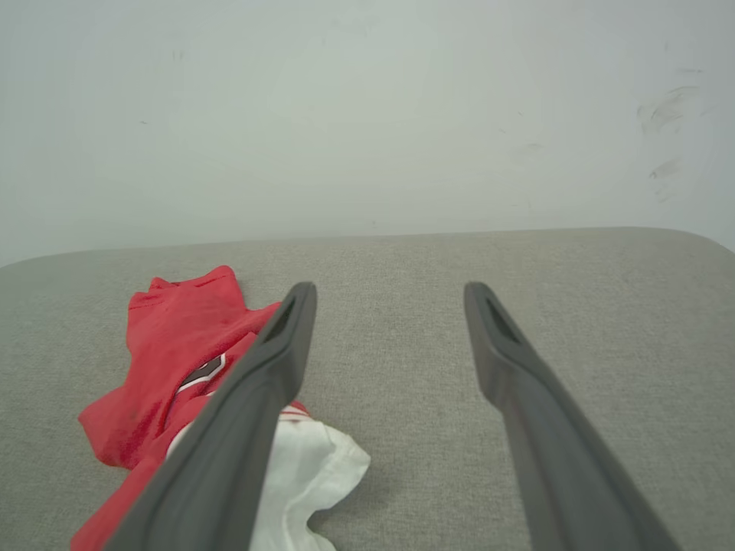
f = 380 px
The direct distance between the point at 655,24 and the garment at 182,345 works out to 68.1 cm.
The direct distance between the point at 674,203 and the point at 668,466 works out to 54.9 cm.
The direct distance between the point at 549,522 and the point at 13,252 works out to 118.8 cm.
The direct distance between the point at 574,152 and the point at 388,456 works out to 55.2 cm.
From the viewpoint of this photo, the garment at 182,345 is 27.6 cm away.
